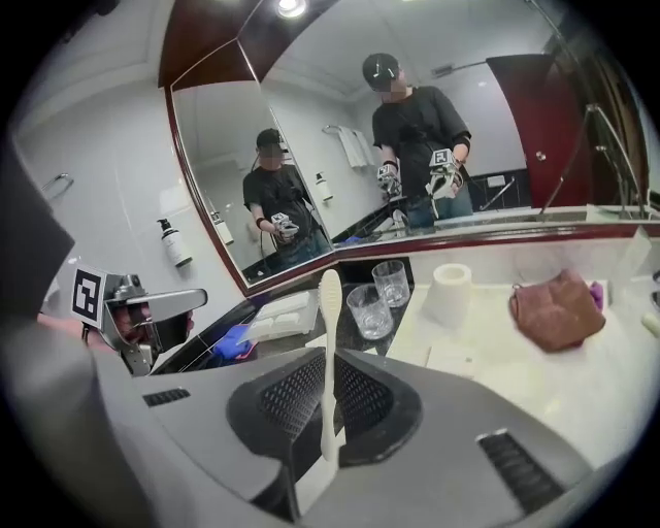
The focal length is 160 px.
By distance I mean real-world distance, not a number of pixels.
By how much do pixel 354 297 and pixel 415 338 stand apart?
146 mm

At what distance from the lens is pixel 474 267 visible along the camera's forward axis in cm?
26.7

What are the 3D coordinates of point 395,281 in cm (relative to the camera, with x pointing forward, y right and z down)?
(33.4, 14.4, 3.3)

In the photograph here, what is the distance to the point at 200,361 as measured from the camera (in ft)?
1.323

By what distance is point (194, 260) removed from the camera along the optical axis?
0.431m

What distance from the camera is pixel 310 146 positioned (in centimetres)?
84.3

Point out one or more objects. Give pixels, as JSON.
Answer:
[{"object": "white toothbrush", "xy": [328, 339]}]

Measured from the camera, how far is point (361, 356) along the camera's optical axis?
93mm

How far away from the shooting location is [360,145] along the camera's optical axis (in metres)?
1.185

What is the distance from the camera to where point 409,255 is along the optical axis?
35.2 centimetres

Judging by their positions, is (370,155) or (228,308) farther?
(370,155)

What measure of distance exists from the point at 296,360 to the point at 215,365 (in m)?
0.515

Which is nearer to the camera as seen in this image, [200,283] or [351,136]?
[200,283]

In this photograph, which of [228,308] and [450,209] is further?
[450,209]

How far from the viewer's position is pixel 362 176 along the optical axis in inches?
49.89

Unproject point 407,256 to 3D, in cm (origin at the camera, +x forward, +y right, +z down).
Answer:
(35.8, 18.7, -2.5)

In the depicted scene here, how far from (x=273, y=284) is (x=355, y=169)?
1.173m

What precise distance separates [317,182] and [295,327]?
797 millimetres
